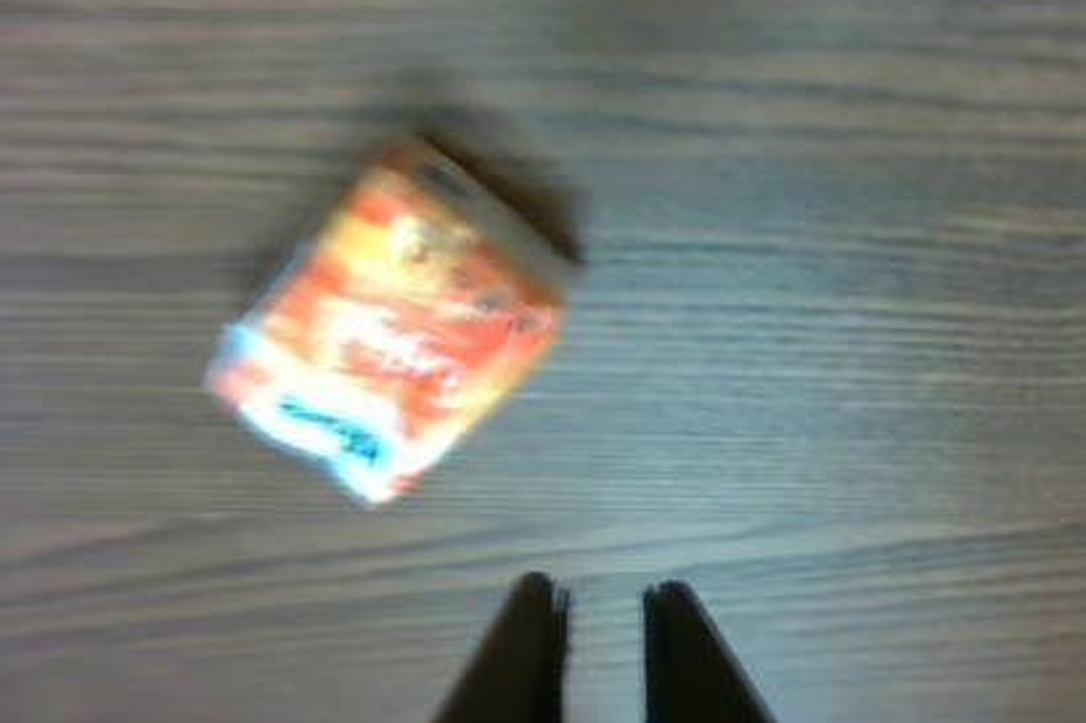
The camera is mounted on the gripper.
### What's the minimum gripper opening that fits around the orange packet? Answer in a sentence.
Edge to edge, the orange packet spans 7.3 cm.

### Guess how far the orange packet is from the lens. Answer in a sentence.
The orange packet lies at roughly 18.0 cm from the camera.

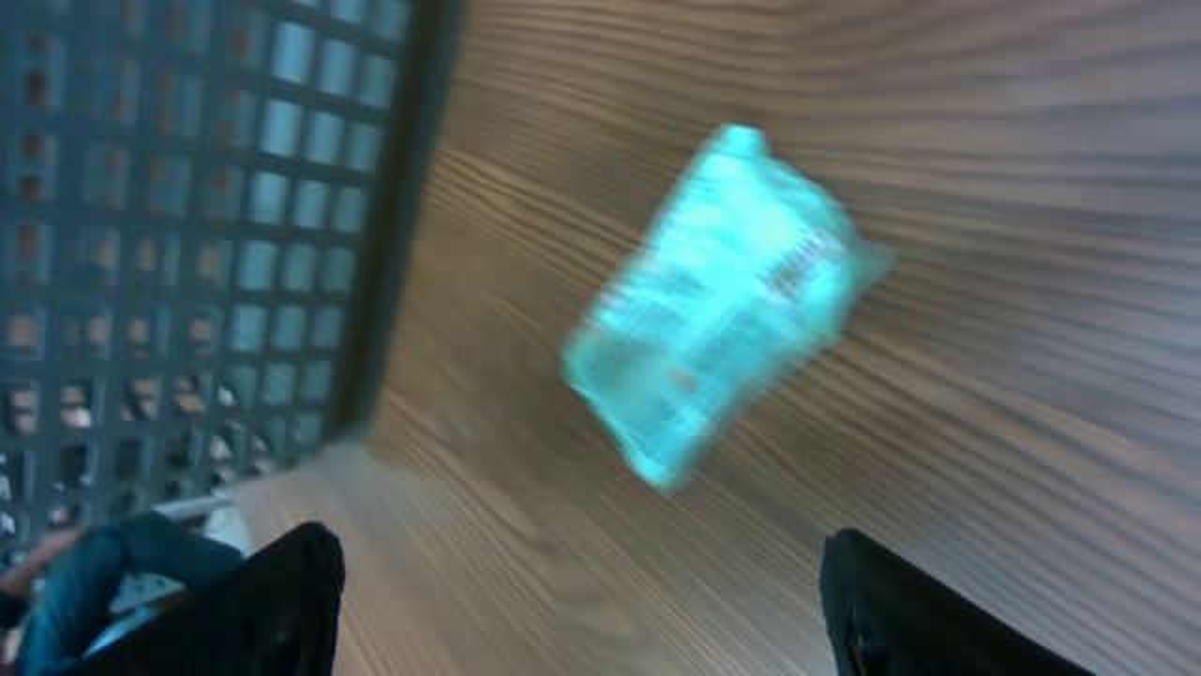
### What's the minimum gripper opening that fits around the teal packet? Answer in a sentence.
Edge to edge, the teal packet spans 7.3 cm.

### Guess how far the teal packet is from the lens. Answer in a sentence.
The teal packet lies at roughly 22.0 cm from the camera.

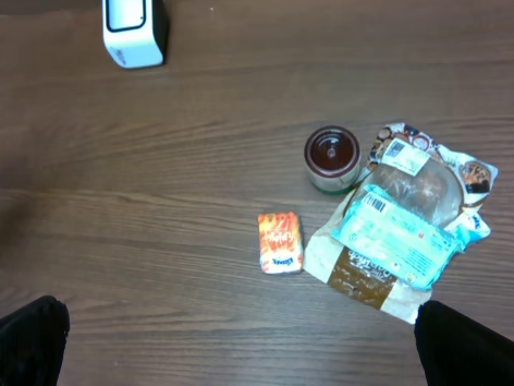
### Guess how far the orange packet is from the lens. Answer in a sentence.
The orange packet lies at roughly 45.6 cm from the camera.

